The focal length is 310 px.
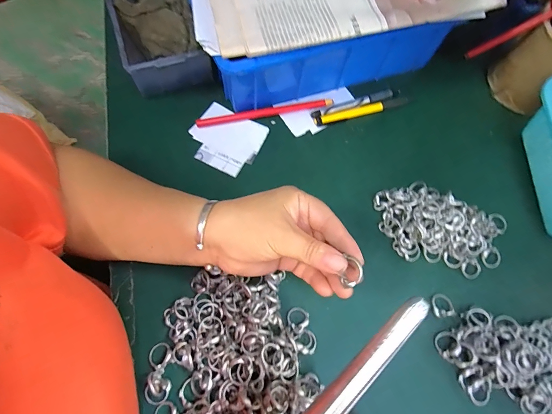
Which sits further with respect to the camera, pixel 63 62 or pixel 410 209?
pixel 63 62

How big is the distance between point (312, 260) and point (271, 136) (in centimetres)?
19.3

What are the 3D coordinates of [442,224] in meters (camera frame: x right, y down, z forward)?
(0.168, 0.018, 0.314)

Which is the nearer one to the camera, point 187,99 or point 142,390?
point 142,390

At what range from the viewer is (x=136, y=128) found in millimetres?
372

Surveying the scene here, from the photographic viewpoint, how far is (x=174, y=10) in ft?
1.156

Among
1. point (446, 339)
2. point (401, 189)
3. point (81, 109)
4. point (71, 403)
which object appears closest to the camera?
point (71, 403)

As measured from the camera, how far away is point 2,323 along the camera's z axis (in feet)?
0.518

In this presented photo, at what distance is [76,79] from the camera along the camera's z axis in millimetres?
1459

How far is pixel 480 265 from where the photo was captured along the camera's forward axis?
0.332 m

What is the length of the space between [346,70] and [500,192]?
0.757 feet

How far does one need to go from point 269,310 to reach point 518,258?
0.278 metres

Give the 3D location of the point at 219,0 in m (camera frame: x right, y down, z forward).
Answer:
(-0.057, -0.210, 0.316)

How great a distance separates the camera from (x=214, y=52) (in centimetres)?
30.4

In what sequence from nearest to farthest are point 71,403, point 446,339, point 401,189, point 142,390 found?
point 71,403 < point 142,390 < point 446,339 < point 401,189

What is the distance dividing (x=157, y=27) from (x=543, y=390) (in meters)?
0.540

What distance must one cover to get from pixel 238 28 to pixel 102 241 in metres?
0.233

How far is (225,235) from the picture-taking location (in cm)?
23.0

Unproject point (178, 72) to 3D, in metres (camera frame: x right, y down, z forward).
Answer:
(-0.112, -0.155, 0.358)

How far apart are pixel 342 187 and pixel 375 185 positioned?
3.8 cm

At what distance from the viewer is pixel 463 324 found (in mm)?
309

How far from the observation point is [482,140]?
39.1 cm

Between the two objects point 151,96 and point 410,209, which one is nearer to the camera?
point 410,209
